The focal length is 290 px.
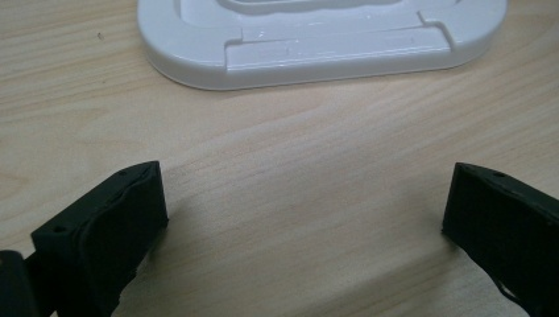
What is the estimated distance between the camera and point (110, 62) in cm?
12.8

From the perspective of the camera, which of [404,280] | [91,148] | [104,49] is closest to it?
[404,280]

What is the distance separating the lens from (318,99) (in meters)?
0.119

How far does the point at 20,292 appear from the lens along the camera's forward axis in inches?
1.80

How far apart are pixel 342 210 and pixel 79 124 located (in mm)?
108

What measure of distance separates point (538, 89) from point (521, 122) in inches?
0.84

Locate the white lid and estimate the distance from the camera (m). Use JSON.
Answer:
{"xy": [310, 40], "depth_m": 0.119}

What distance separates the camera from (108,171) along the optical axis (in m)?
0.105

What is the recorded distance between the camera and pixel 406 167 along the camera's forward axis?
10.6 cm

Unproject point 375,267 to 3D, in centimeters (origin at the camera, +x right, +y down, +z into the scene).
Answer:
(3.1, 3.5, 9.0)

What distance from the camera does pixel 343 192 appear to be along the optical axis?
0.101m

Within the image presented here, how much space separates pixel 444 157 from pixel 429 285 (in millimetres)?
47

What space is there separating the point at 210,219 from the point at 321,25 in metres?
0.094

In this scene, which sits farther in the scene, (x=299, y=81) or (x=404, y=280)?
(x=299, y=81)

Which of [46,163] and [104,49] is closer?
[46,163]

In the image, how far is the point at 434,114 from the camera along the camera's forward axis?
0.116m

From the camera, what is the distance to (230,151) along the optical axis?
0.109m

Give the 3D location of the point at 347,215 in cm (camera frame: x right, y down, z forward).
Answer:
(2.4, 2.0, 9.8)
